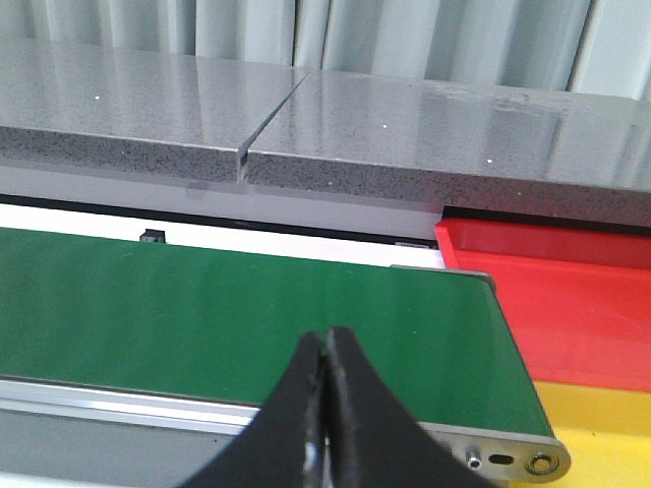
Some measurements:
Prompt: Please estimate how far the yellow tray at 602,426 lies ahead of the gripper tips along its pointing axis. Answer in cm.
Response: Roughly 16cm ahead of the tips.

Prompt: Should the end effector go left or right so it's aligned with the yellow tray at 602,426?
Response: That's right.

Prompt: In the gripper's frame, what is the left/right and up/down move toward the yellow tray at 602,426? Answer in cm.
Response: To center the yellow tray at 602,426 on the tool axis, the gripper moves 18cm to the right and 16cm down.

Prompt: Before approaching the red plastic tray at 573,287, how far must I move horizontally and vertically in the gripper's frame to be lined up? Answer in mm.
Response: It's 245mm to the right and 152mm down in the gripper's frame.

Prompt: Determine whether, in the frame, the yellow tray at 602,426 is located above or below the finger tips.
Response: In the frame, the yellow tray at 602,426 is below the finger tips.

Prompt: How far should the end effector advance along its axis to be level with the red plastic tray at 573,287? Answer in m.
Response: The red plastic tray at 573,287: 0.34m.

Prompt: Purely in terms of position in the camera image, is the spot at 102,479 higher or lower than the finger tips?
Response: The spot at 102,479 is lower in the camera image.

